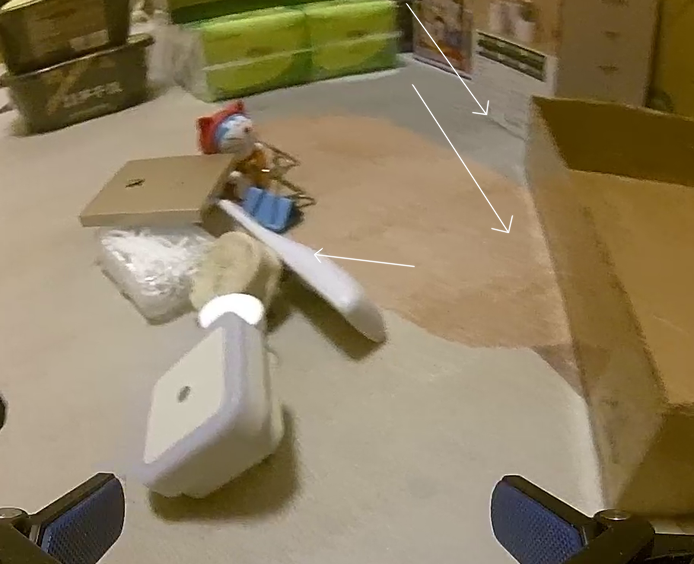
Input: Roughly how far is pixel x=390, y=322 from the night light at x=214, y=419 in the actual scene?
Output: Just about 13.9 centimetres.
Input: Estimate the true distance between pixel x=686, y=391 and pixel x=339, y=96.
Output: Around 49.7 centimetres, point to point.
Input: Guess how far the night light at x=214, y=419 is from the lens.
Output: The night light at x=214, y=419 sits about 19.0 centimetres away.
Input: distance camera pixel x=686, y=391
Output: I'd estimate 25.7 centimetres.
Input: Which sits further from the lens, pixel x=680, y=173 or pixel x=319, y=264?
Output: Pixel x=680, y=173 sits farther back.
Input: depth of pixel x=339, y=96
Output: 63.2 centimetres, roughly.
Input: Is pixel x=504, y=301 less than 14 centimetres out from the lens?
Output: no
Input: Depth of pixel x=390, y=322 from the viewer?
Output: Roughly 30.7 centimetres from the viewpoint.
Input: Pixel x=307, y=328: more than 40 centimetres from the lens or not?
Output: no
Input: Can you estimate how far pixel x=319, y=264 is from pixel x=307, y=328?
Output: Estimated: 3.7 centimetres.
